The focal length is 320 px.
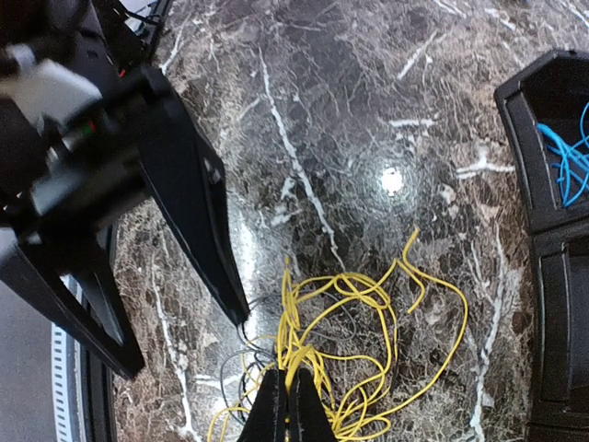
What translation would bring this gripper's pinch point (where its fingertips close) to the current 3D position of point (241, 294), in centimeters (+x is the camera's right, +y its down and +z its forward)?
(-1.8, -2.3, 2.8)

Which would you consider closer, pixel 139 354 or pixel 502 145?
pixel 139 354

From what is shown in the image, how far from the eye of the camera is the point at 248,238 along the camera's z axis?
0.26 metres

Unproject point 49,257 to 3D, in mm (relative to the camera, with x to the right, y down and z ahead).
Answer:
(-96, 14, 103)

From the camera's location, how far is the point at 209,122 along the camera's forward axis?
0.32 m

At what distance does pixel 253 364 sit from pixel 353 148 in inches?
7.58

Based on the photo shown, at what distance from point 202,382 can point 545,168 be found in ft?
1.00

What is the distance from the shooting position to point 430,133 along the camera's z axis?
0.24 meters

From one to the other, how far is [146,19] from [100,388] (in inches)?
22.28

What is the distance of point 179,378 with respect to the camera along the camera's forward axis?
0.794 feet

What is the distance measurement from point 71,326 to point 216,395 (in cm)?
16.1

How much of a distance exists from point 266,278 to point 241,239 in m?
0.04

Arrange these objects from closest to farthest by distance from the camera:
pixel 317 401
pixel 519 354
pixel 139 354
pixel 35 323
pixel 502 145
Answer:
pixel 317 401, pixel 139 354, pixel 519 354, pixel 502 145, pixel 35 323

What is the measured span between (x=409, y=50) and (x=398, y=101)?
0.07 metres

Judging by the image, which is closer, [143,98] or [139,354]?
[143,98]

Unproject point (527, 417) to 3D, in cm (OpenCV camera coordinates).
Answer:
(17.1, 13.8, 14.7)

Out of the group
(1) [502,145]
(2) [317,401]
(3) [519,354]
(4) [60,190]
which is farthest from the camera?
(1) [502,145]

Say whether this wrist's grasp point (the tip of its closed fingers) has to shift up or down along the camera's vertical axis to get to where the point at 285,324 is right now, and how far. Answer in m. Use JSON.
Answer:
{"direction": "down", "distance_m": 0.024}

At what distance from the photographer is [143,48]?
1.358ft

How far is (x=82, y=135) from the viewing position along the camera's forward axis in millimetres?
94

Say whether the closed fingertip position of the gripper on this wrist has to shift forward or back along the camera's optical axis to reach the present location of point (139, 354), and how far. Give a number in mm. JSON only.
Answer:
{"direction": "forward", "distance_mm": 33}

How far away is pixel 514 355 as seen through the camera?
16.6 cm

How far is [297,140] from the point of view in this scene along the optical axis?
0.28m

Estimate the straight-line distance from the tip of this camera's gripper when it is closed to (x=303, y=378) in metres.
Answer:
0.01

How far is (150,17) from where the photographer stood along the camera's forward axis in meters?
0.48

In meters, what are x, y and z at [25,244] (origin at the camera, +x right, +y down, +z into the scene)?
(-0.100, 0.009, 0.093)

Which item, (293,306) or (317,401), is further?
(293,306)
